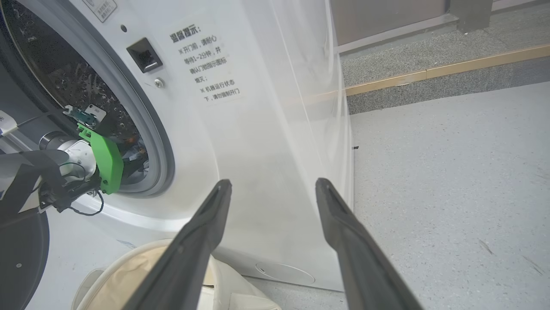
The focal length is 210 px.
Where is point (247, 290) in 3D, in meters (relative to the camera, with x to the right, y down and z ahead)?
(-0.043, 0.224, 0.344)

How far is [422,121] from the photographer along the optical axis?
0.679m

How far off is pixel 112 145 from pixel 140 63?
0.180 m

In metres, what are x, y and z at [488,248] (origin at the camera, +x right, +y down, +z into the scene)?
(0.400, 0.175, 0.371)

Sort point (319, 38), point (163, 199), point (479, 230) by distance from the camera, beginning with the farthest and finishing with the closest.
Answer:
point (479, 230)
point (163, 199)
point (319, 38)

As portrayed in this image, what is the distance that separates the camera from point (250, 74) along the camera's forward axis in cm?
13.2

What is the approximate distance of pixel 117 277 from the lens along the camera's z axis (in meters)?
0.401

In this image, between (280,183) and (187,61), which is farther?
(280,183)

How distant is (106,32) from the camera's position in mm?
157

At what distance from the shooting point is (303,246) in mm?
279

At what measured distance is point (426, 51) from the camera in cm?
75.9

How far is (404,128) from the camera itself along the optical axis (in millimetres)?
682

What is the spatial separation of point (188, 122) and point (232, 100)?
0.242 feet

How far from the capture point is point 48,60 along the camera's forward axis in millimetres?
368

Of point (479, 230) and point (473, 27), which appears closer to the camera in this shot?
point (479, 230)

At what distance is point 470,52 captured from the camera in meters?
0.660

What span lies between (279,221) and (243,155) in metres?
0.104

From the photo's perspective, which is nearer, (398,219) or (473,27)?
(398,219)

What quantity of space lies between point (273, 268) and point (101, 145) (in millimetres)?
327

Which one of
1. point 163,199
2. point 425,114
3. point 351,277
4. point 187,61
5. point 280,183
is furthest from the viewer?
point 425,114

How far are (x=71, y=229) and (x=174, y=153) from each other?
1.245m

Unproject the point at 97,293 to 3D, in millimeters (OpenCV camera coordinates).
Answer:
(-328, 259, 377)

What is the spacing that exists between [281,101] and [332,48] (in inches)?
12.52
